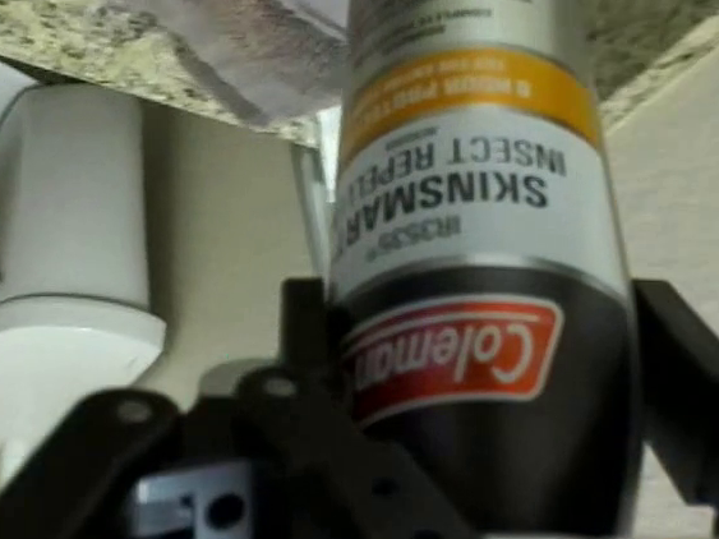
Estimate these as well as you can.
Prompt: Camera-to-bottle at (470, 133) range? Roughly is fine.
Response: 6 in

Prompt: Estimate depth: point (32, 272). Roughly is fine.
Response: 41 in

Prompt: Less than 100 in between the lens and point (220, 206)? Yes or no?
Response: yes

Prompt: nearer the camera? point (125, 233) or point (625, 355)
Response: point (625, 355)

